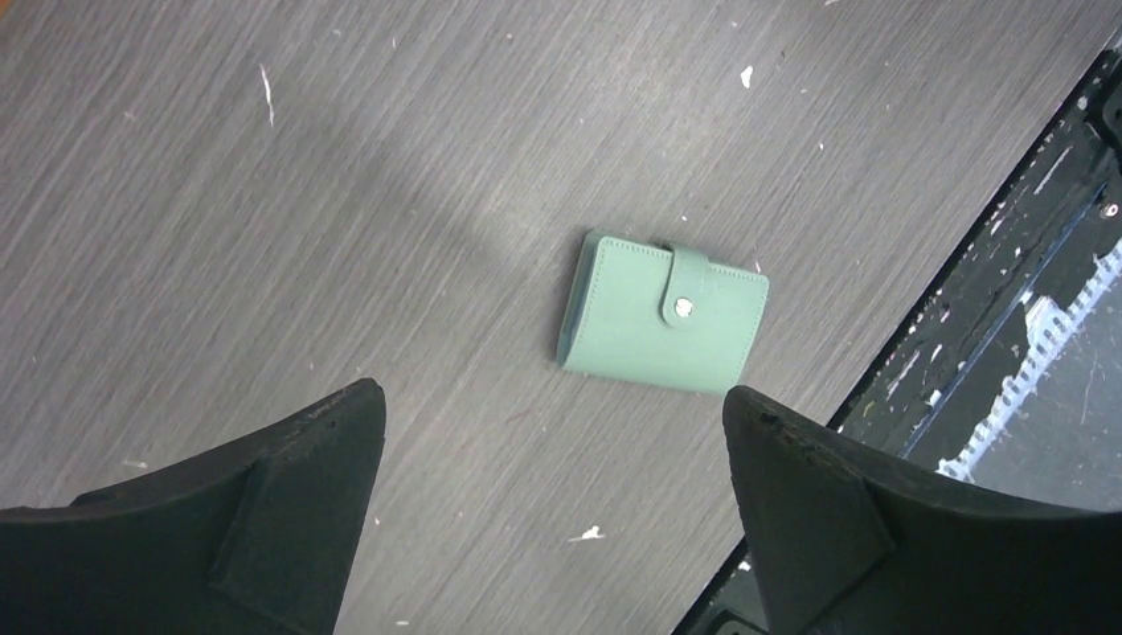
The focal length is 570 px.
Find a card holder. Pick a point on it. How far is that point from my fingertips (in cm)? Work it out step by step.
Where the fingertips would meet: pixel (551, 389), depth: about 14.9 cm
Card holder: pixel (660, 315), depth: about 29.9 cm
Forward = object depth - fingertip depth = 29.9 - 14.9 = 15.0 cm
Right of the fingertips: about 5.5 cm
Down from the fingertips: about -2.1 cm
Total distance = sqrt(forward^2 + right^2 + down^2) = sqrt(15.0^2 + 5.5^2 + (-2.1)^2) = 16.1 cm
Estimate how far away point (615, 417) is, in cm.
33.7
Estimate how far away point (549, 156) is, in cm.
29.1
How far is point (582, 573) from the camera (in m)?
0.357
